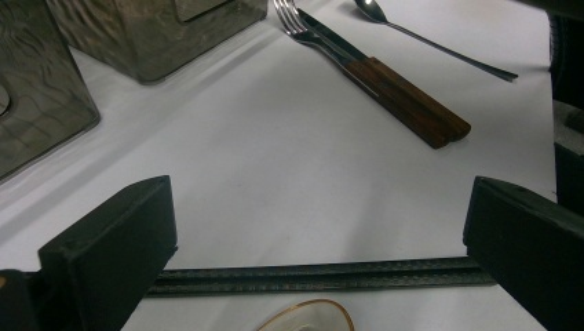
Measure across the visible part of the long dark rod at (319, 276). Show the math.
Physical span ≈ 1.1 cm
Opposite edges: (319, 265), (320, 290)
Apparent span = √((320 − 319)² + (290 − 265)²) = 25 px
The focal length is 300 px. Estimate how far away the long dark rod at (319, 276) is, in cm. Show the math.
Distance = focal length × physical span ÷ apparent span = 300 × 1.1 ÷ 25 = 13.2 cm
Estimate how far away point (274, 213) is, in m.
0.15
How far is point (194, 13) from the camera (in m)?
0.21
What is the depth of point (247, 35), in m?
0.27
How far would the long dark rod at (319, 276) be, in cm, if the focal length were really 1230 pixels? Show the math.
Distance = focal length × physical span ÷ apparent span = 1230 × 1.1 ÷ 25 = 54.1 cm
